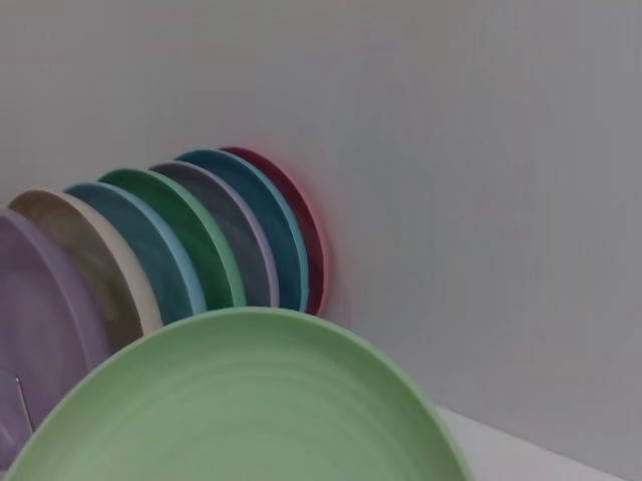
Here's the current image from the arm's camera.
Checking: how far is the spot at pixel [13, 259] from my camera right now? No need to be exact. Say it as you would aloud.

Three hundred ninety-two millimetres

How far off is the spot at pixel [266, 191] from whoever took this picture? No need to be exact. Say it as you would aloud.

Four hundred fifty-five millimetres

For this image, determine the depth of the spot at pixel [504, 310]. No need to be exact. Say it as you would aloud.

Four hundred twenty-seven millimetres

between the spot at pixel [589, 154] and the spot at pixel [559, 400] which is further from camera

The spot at pixel [559, 400]

Please give distance of the spot at pixel [504, 310] from the spot at pixel [13, 259]. No need to be exact. Say it as you would aloud.

Three hundred twenty-eight millimetres

Tell me the distance from the viewpoint to the spot at pixel [478, 74]. No need to be exact. Say it as you would aloud.

Three hundred eighty-four millimetres

Compute the depth of the spot at pixel [83, 219] in camera coordinates. No need to be exact. Say it as you would aloud.

Three hundred eighty-one millimetres

Calculate the distance from the spot at pixel [559, 400] to the spot at pixel [589, 154]. No need to be exact. Say it as you would aloud.

One hundred seventy-four millimetres

